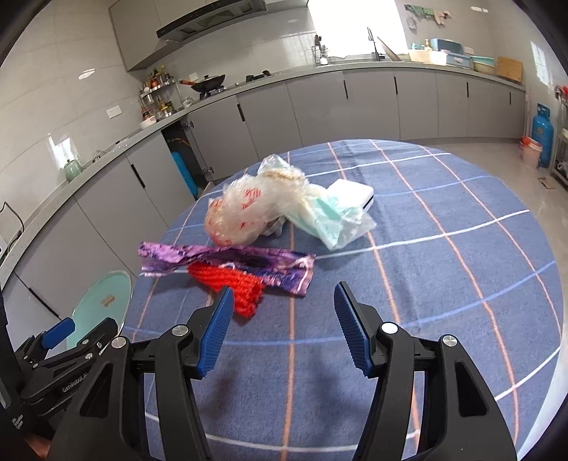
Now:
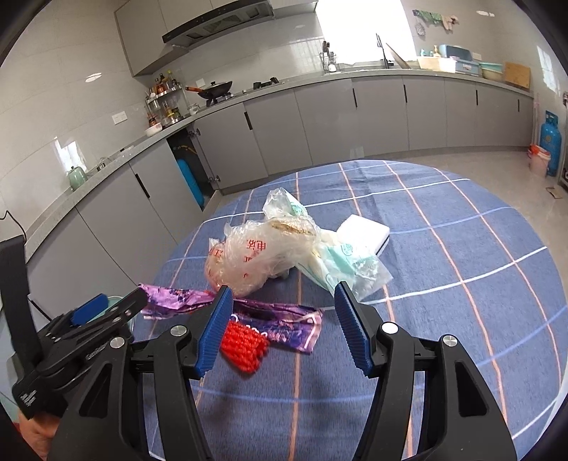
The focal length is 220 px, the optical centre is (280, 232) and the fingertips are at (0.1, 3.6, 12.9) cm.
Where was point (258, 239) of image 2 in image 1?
[253, 187]
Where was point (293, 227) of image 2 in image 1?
[284, 175]
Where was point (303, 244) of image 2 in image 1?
[293, 191]
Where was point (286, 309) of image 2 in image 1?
[279, 255]
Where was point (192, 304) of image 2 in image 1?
[192, 255]
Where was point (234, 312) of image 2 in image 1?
[231, 262]
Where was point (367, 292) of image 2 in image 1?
[353, 236]
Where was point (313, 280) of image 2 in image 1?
[304, 229]
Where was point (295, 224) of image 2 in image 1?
[286, 172]
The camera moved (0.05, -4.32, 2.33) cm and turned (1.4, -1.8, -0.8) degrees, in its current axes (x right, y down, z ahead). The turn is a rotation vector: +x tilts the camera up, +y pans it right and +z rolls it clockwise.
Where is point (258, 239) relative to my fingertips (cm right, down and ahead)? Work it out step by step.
In image 1: (253, 187)
Lens distortion: small
Without the rotation = (253, 187) rotated by (-1.4, 1.8, 0.8) degrees = (261, 192)
Shift in y = 192 - 239 = -47 px
Pixels from centre = 192 - 232 = -40 px
Depth = (focal length * move down - pixels from centre * move ahead) / shift = (220 * (-4.32) - (-40) * 2.33) / (-47) = (-950.4 - (-93.2)) / (-47) = -857.2 / (-47) = 18.2 cm
Right of the camera = (x - centre x) * depth / focal length = (258 - 280) * 18.2 / 220 = -1.8 cm
Down from the camera = (y - centre y) * depth / focal length = (239 - 232) * 18.2 / 220 = 0.6 cm
From the fingertips = (right, down, depth) - fingertips = (-1.8, 0.6, 18.2) - (0.1, 3.6, 12.9) = (-1.9, -3.0, 5.3) cm
Would closing now pinch that exact spot? no
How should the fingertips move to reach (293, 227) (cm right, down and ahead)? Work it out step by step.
In image 1: (284, 175)
Lens distortion: small
Without the rotation = (284, 175) rotated by (-1.4, 1.8, 0.8) degrees = (292, 181)
Shift in y = 181 - 227 = -46 px
Pixels from centre = 181 - 232 = -51 px
Depth = (focal length * move down - pixels from centre * move ahead) / shift = (220 * (-4.32) - (-51) * 2.33) / (-46) = (-950.4 - (-118.83)) / (-46) = -831.57 / (-46) = 18.1 cm
Right of the camera = (x - centre x) * depth / focal length = (293 - 280) * 18.1 / 220 = 1.1 cm
Down from the camera = (y - centre y) * depth / focal length = (227 - 232) * 18.1 / 220 = -0.4 cm
From the fingertips = (right, down, depth) - fingertips = (1.1, -0.4, 18.1) - (0.1, 3.6, 12.9) = (1.0, -4.0, 5.2) cm
Would closing now pinch that exact spot? no
